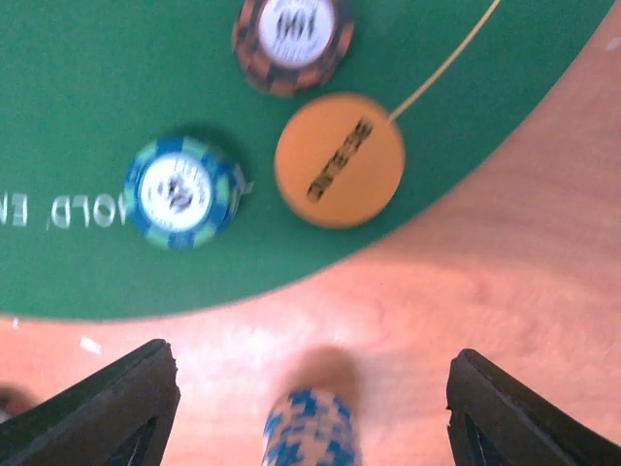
> how far away is the orange button disc at <339, 160> from the green mat at <97, 58>
The distance is about 104 mm.
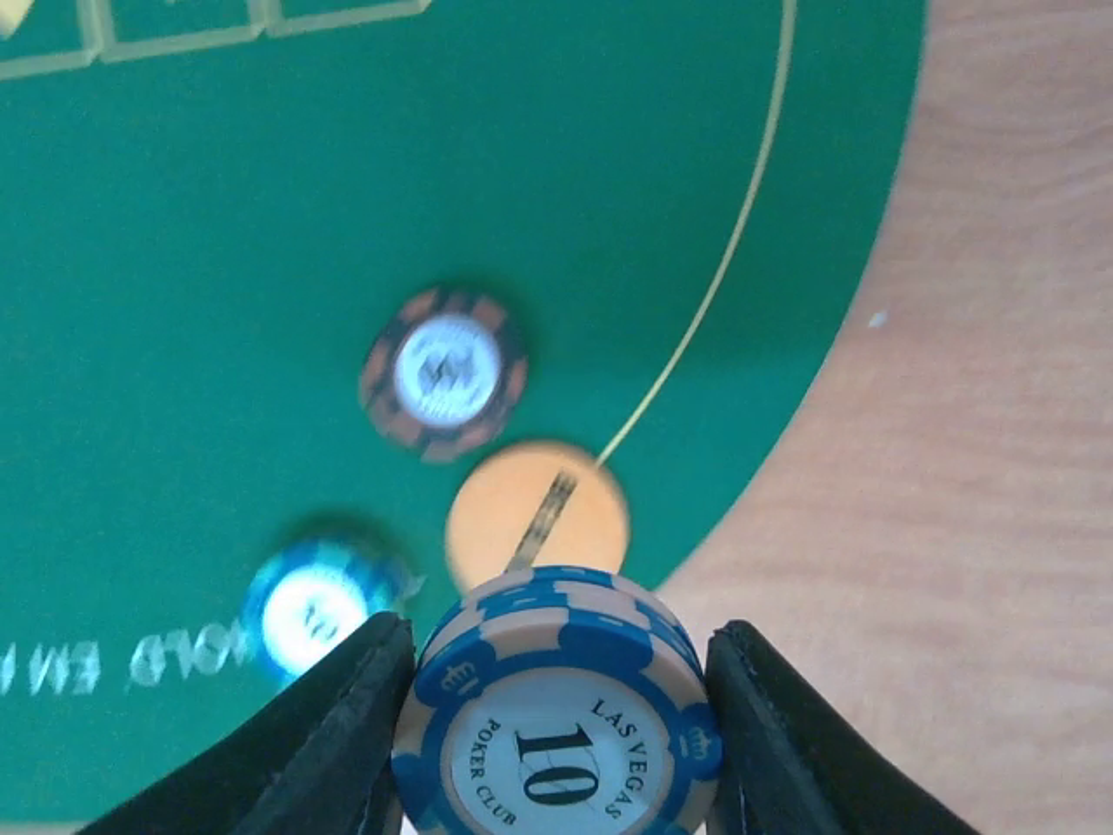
> how far away is the orange button disc at <536, 514> from the teal chip at <322, 609>
The distance is about 61 mm.
